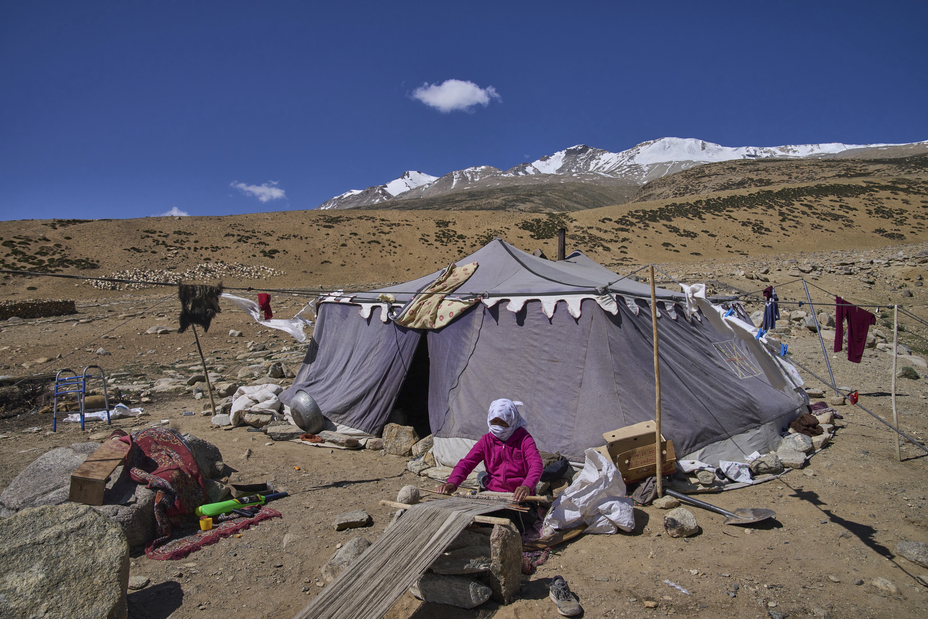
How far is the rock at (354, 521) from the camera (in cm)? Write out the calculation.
Edge pixels: (331, 525), (371, 518)
Real size ≈ 28.5 cm
Apparent size = √((371 - 331)² + (525 - 518)²) = 41 px
Focal length ≈ 620 px
Depth = focal length · real size / apparent size = 620 · 28.5 / 41 = 431.0 cm
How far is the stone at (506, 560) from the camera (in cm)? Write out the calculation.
Edge pixels: (505, 526), (505, 604)
Real size ≈ 42.6 cm
Apparent size = 604 - 526 = 78 px
Depth = focal length · real size / apparent size = 620 · 42.6 / 78 = 338.6 cm
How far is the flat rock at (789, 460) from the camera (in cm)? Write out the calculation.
Edge pixels: (777, 455), (806, 457)
Real size ≈ 28.1 cm
Apparent size = √((806 - 777)² + (457 - 455)²) = 29 px
Depth = focal length · real size / apparent size = 620 · 28.1 / 29 = 600.8 cm
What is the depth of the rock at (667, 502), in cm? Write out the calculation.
Edge pixels: (652, 504), (680, 501)
Real size ≈ 21.4 cm
Apparent size = √((680 - 652)² + (504 - 501)²) = 28 px
Depth = focal length · real size / apparent size = 620 · 21.4 / 28 = 473.9 cm
